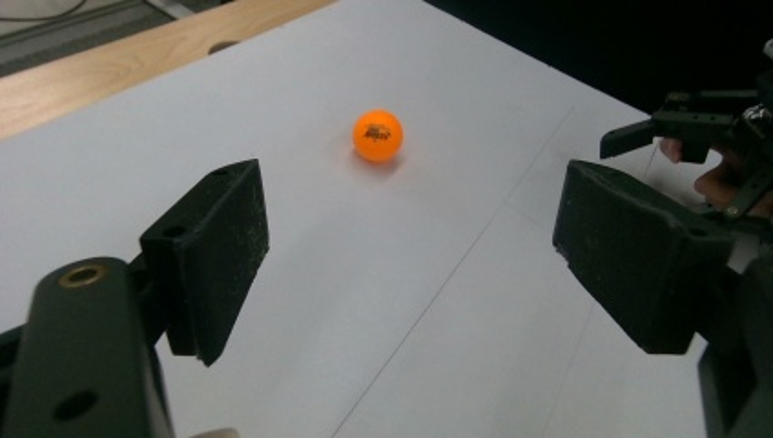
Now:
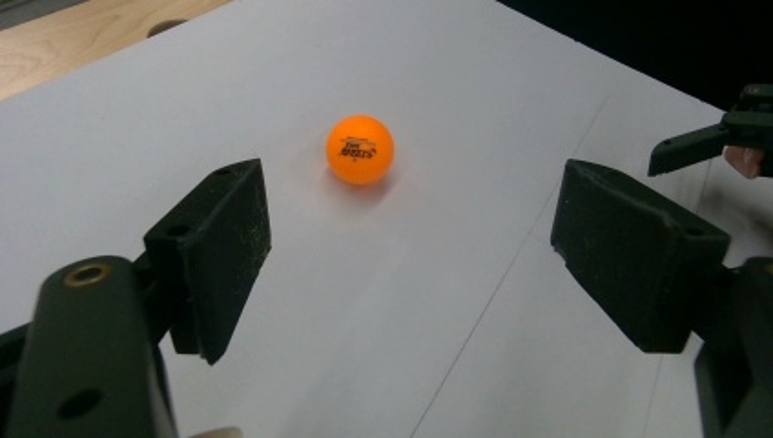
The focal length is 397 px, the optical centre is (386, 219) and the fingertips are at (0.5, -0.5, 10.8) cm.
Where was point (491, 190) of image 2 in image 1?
[478, 171]
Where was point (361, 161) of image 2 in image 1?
[380, 141]
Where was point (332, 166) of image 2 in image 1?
[357, 146]
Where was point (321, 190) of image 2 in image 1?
[346, 166]
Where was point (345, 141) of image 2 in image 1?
[368, 126]
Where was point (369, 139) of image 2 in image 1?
[385, 125]
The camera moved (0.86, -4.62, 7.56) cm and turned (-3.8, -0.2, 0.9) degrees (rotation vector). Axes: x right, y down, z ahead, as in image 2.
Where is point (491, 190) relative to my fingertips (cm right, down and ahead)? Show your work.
Match in image 1: (478, 171)
Lens distortion: small
Without the rotation = (478, 171) rotated by (3.8, 0.2, -0.9) degrees = (479, 143)
Disparity in y = 143 − 190 = -47 px
Pixels from centre = 143 − 219 = -76 px
Depth = (focal length × move down − pixels from centre × move ahead) / disparity = (397 × (-4.62) − (-76) × 7.56) / (-47) = (-1834.14 − (-574.56)) / (-47) = -1259.58 / (-47) = 26.8 cm
Right of the camera = (x − centre x) × depth / focal length = (491 − 386) × 26.8 / 397 = 7.1 cm
Down from the camera = (y − centre y) × depth / focal length = (190 − 219) × 26.8 / 397 = -2.0 cm
From the fingertips = (right, down, depth) − fingertips = (7.1, -2.0, 26.8) − (0.5, -0.5, 10.8) = (6.6, -1.5, 16.0) cm
Would the fingertips close on that exact spot? no
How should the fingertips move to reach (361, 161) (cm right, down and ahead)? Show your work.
Match in image 1: (380, 141)
Lens distortion: small
Without the rotation = (380, 141) rotated by (3.8, 0.2, -0.9) degrees = (380, 113)
Disparity in y = 113 − 161 = -48 px
Pixels from centre = 113 − 219 = -106 px
Depth = (focal length × move down − pixels from centre × move ahead) / disparity = (397 × (-4.62) − (-106) × 7.56) / (-48) = (-1834.14 − (-801.36)) / (-48) = -1032.78 / (-48) = 21.5 cm
Right of the camera = (x − centre x) × depth / focal length = (361 − 386) × 21.5 / 397 = -1.4 cm
Down from the camera = (y − centre y) × depth / focal length = (161 − 219) × 21.5 / 397 = -3.1 cm
From the fingertips = (right, down, depth) − fingertips = (-1.4, -3.1, 21.5) − (0.5, -0.5, 10.8) = (-1.9, -2.6, 10.7) cm
Would the fingertips close on that exact spot? no
